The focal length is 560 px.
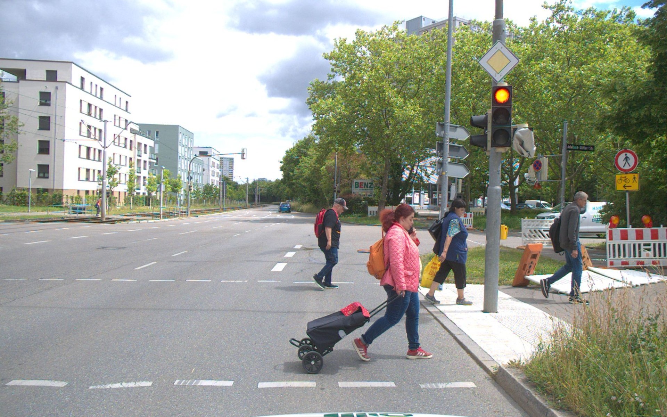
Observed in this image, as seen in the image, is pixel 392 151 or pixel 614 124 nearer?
pixel 614 124

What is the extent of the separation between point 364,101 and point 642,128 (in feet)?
89.3

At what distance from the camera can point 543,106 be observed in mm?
33827

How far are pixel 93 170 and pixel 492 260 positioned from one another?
7589 cm

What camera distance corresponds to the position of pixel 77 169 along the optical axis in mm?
73720

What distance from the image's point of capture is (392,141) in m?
42.1

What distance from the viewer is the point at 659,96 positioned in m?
16.6

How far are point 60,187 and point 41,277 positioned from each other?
65.7 metres

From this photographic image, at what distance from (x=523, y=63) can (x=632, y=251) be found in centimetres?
1343

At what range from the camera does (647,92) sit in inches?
618

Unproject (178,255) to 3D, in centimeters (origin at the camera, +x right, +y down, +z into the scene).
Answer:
(-450, 134, 1567)

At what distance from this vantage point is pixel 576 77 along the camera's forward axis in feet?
102

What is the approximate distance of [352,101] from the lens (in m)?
42.9

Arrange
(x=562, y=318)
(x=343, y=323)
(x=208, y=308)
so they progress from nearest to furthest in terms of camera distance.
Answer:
(x=562, y=318), (x=343, y=323), (x=208, y=308)

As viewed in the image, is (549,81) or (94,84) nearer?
(549,81)

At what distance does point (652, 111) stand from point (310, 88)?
102 feet

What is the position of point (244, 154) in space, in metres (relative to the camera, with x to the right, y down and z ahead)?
(-8.86, -4.51, 52.82)

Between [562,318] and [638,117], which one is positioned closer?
[562,318]

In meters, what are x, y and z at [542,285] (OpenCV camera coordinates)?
(3.37, 1.26, 9.28)

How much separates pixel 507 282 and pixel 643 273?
3.89 m

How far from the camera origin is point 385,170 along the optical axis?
46827 millimetres

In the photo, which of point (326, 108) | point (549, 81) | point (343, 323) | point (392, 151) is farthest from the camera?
point (392, 151)

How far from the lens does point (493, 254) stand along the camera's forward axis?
15.8 m
